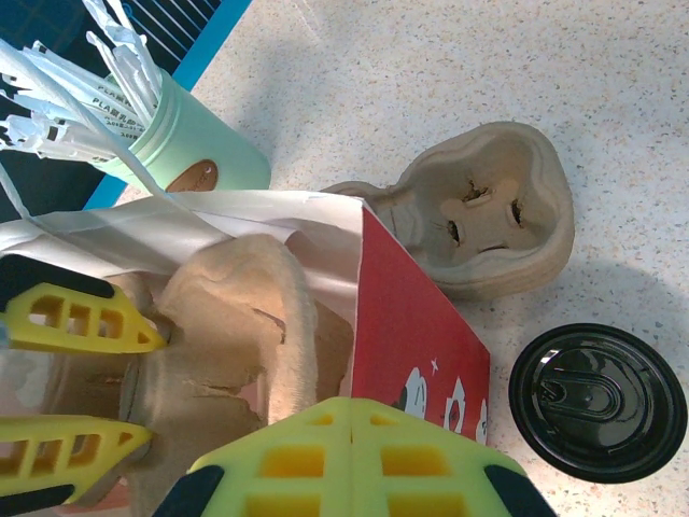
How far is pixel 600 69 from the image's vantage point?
357 millimetres

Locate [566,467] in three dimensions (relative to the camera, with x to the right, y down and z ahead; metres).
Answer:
(0.129, 0.120, 0.244)

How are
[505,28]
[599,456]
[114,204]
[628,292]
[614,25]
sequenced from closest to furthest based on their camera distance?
[599,456] < [628,292] < [614,25] < [505,28] < [114,204]

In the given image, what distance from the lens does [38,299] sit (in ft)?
0.443

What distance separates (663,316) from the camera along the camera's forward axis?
28.9cm

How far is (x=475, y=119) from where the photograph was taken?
1.287 ft

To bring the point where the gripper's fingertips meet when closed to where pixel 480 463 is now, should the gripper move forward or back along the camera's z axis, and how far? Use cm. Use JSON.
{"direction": "back", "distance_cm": 3.0}

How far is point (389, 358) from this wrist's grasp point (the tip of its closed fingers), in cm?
3.3

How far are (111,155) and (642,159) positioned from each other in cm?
42.3

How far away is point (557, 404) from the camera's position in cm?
26.3

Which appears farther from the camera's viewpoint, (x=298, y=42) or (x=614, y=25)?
(x=298, y=42)

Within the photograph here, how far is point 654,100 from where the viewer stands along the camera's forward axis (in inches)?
13.05

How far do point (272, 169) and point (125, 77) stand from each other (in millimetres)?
190

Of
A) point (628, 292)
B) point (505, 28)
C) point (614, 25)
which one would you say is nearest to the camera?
point (628, 292)

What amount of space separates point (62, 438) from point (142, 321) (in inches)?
1.88

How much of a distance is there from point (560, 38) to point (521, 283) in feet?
0.863

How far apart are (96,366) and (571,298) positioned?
30.9 cm

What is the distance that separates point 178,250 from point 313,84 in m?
0.390

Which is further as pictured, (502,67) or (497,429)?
(502,67)

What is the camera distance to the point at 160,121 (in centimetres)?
34.5

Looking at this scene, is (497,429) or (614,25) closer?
(497,429)

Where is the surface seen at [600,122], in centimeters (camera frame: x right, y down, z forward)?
(20.9, -11.6, 34.4)

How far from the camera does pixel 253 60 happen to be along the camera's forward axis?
0.552 metres

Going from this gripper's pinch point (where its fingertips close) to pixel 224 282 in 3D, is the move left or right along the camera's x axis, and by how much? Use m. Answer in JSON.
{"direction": "left", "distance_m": 0.046}

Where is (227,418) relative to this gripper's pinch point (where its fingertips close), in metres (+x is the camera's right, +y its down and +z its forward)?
(-0.051, 0.031, 0.083)

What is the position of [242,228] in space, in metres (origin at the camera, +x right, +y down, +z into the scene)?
(-0.034, -0.011, 0.138)

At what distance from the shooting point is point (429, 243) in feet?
0.934
